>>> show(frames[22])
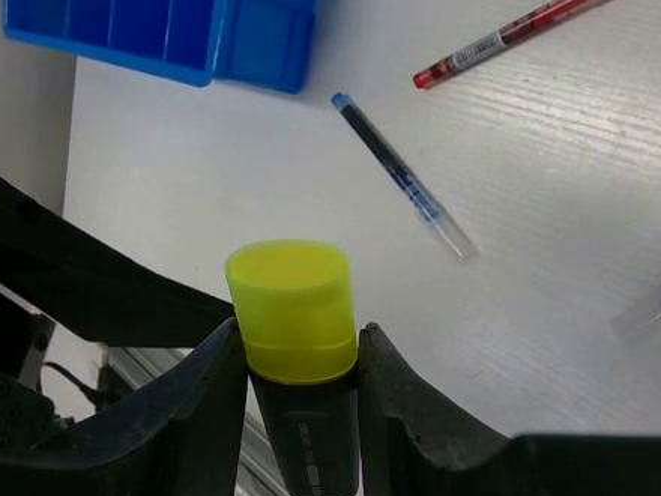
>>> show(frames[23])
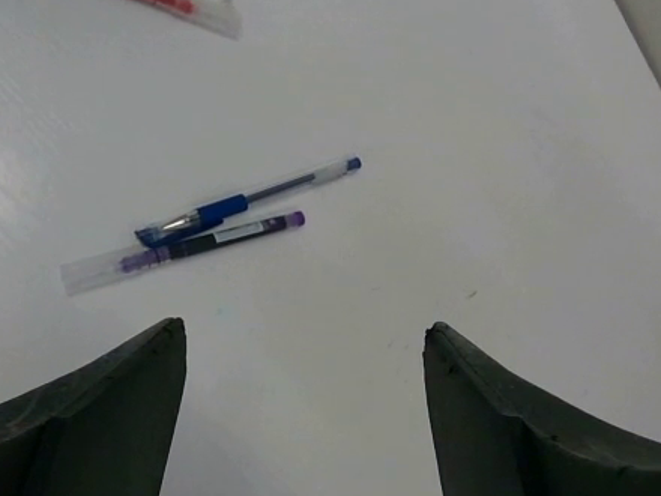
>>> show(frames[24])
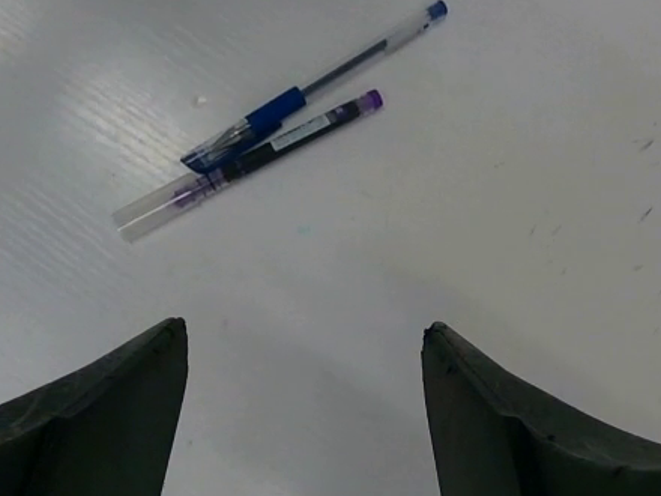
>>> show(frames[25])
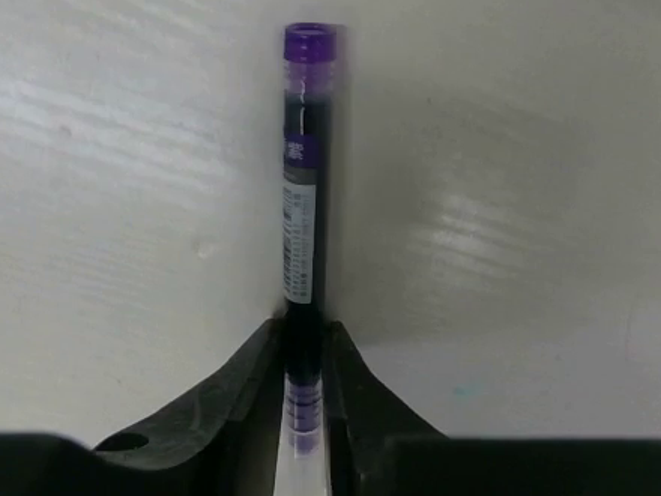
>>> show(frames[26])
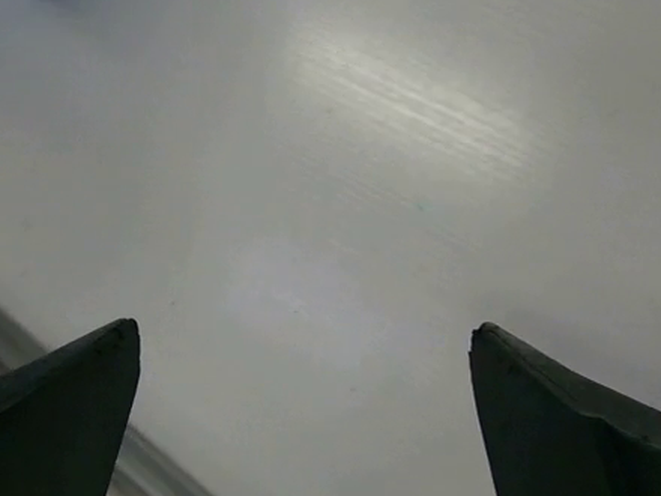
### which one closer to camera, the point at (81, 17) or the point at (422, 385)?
point at (422, 385)

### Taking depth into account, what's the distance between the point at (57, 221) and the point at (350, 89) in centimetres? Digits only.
26.9

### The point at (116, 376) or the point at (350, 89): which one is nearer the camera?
point at (116, 376)

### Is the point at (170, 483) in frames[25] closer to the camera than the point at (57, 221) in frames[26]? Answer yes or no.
yes

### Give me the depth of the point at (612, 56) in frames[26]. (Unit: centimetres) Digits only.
28.3

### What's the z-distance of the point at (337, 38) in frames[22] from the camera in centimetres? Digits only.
39.5

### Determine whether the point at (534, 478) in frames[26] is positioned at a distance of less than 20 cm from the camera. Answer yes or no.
yes

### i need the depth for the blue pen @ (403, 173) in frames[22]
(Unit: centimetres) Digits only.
36.4

